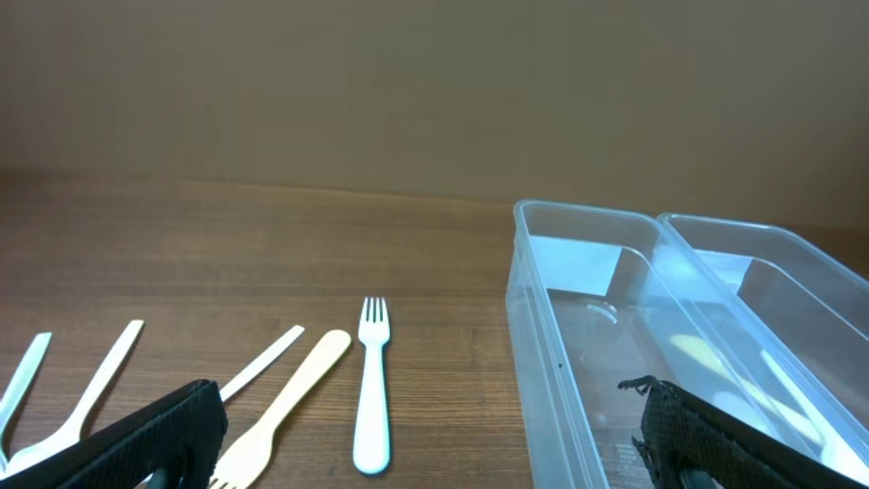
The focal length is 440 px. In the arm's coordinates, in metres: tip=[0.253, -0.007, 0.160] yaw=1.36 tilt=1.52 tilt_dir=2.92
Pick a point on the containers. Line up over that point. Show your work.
Containers: at (543, 341)
Spot straight below the gripper: below the image
Gap right in the image ≈ 0.072 m
Gap up in the image ≈ 0.125 m
Image right, in the arm's axes = (cos(yaw), sin(yaw)) = (cos(1.36), sin(1.36)) = (0.209, 0.978)
Image up, in the arm's axes = (-sin(yaw), cos(yaw)) = (-0.978, 0.209)
Move = gap right × image right + gap up × image up = 0.072 × (0.209, 0.978) + 0.125 × (-0.978, 0.209) = (-0.107, 0.097) m
Goal = tip + move = (0.253, -0.007) + (-0.107, 0.097) = (0.146, 0.090) m
Distance to move = √((-0.107)² + 0.097²) = 0.144 m
Lined up before moving (within 0.02 m)? 0.144 ≥ 0.02, so no
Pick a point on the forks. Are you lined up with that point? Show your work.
Forks: at (370, 387)
Spot straight below the gripper: below the image
Gap right in the image ≈ -0.026 m
Gap up in the image ≈ 0.157 m
Image right, in the arm's axes = (cos(yaw), sin(yaw)) = (cos(1.36), sin(1.36)) = (0.209, 0.978)
Image up, in the arm's axes = (-sin(yaw), cos(yaw)) = (-0.978, 0.209)
Move = gap right × image right + gap up × image up = -0.026 × (0.209, 0.978) + 0.157 × (-0.978, 0.209) = (-0.159, 0.007) m
Goal = tip + move = (0.253, -0.007) + (-0.159, 0.007) = (0.094, 0.000) m
Distance to move = √((-0.159)² + 0.007²) = 0.159 m
Lined up (within 0.02 m)? 0.159 ≥ 0.02, so no
